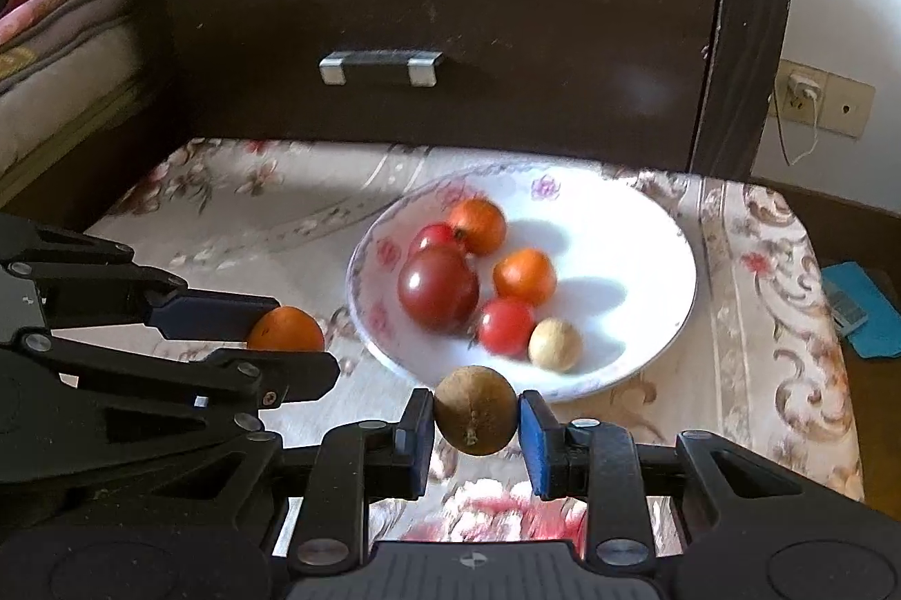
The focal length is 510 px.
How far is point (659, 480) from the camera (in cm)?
8.5
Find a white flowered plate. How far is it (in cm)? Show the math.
Location: (625, 263)
Opposite edges: (352, 259), (694, 297)
Apparent size = sqrt((694 - 352)**2 + (297 - 259)**2) = 344 px
Physical size ~ 18.1 cm
Distance = focal length * physical size / apparent size = 510 * 18.1 / 344 = 26.8 cm
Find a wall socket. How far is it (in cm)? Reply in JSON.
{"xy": [847, 101], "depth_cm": 58.1}
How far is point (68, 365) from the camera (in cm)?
8.9
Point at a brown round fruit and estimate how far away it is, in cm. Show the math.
Location: (475, 400)
Opposite edges: (476, 365), (476, 455)
Apparent size = 455 - 365 = 90 px
Physical size ~ 2.6 cm
Distance = focal length * physical size / apparent size = 510 * 2.6 / 90 = 14.7 cm
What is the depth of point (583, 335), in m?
0.258
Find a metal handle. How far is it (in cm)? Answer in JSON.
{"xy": [391, 67], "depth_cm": 33.5}
